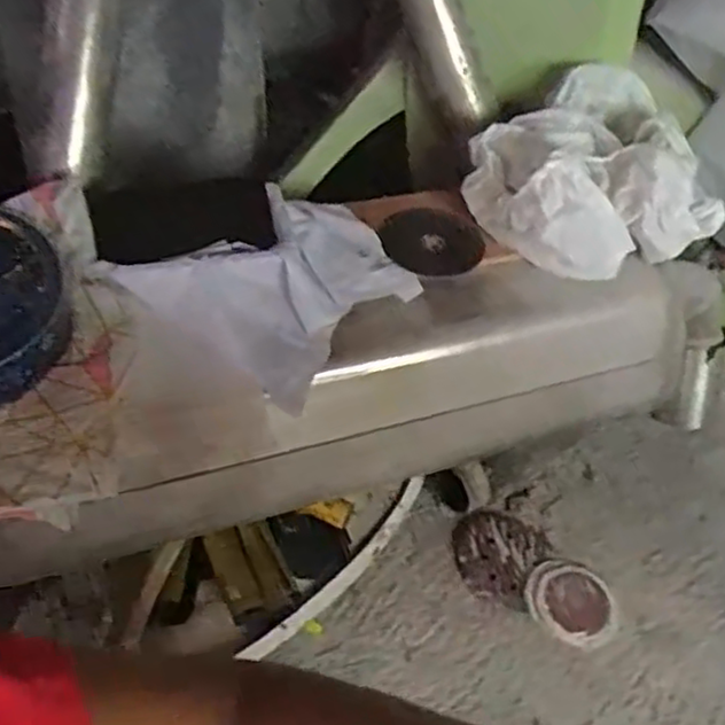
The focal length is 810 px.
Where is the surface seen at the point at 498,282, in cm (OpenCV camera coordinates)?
(13.9, -8.2, 82.8)

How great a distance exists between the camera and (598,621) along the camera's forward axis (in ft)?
3.151

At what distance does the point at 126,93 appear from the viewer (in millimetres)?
975

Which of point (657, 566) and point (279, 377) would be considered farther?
point (657, 566)

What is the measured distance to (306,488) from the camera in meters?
0.804

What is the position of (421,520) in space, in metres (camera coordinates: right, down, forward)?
(0.075, 0.201, 1.029)

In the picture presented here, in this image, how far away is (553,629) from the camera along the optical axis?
37.32 inches

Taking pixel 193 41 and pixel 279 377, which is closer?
pixel 279 377

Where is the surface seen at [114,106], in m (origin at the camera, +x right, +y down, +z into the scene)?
(-0.310, -0.320, 1.005)

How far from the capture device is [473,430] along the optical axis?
833 millimetres

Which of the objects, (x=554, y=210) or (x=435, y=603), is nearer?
(x=554, y=210)

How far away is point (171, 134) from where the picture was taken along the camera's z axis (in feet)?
3.501

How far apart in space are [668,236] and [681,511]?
420 millimetres

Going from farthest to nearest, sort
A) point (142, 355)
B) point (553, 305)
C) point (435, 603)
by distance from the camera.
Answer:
point (435, 603) → point (553, 305) → point (142, 355)

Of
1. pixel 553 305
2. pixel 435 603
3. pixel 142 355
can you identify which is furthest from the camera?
pixel 435 603

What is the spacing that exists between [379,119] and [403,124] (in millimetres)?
31

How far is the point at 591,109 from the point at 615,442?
1.471 ft

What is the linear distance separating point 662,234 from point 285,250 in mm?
374

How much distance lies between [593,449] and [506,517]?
16.7 cm

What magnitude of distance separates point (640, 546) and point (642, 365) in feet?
0.960

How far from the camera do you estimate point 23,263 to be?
2.359 feet

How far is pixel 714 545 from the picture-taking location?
103.0 cm

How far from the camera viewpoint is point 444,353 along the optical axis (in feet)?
2.662
